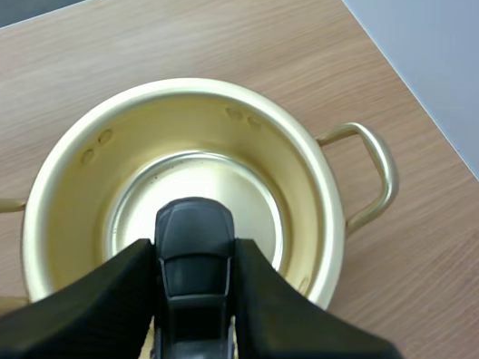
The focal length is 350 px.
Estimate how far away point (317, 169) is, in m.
0.188
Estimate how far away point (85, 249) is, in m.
0.212
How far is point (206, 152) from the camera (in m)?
0.243
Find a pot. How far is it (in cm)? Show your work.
Pixel: (166, 140)
Edge pixels: (29, 196), (395, 191)
Size in the image = √((395 − 29)² + (196 − 191)²) = 366 px
Physical size ≈ 24.1 cm
Distance = focal length × physical size / size in the image = 350 × 24.1 / 366 = 23.0 cm
